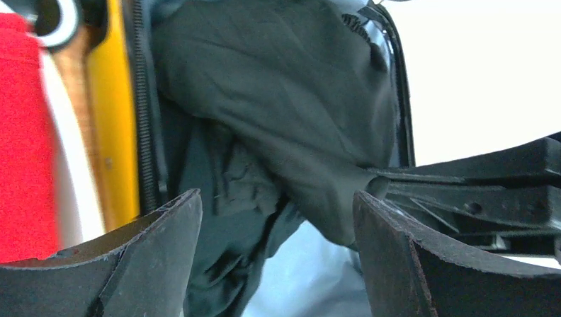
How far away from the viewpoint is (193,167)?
21.6 centimetres

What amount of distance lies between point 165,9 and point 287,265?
0.982 feet

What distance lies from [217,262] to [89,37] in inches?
7.92

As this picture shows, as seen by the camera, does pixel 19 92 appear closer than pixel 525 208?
Yes

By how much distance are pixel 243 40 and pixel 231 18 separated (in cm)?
1.9

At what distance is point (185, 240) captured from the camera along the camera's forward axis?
121mm

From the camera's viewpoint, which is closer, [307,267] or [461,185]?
[461,185]

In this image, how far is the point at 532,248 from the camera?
190mm

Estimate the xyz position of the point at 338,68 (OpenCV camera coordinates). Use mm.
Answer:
(51, -80, 271)

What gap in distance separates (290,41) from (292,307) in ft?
1.00

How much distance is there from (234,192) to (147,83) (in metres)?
0.10

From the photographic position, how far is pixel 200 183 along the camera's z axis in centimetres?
21.8

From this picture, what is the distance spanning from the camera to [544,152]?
17.3cm

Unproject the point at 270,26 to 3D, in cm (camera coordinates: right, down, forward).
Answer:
(-0.8, -10.6, 24.4)

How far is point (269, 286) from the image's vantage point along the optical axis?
347mm

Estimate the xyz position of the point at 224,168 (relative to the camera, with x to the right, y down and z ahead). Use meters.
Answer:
(-0.043, 0.007, 0.231)

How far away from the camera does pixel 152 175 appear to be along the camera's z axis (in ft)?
0.53

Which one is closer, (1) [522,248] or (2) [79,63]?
(1) [522,248]

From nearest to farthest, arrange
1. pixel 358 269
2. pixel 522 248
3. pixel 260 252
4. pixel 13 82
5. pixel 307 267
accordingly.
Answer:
pixel 13 82 < pixel 522 248 < pixel 260 252 < pixel 307 267 < pixel 358 269

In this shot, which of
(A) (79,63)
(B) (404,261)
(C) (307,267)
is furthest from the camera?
(C) (307,267)

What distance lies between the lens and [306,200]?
231mm

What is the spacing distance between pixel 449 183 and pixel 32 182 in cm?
24.6

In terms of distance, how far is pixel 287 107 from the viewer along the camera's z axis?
231 mm
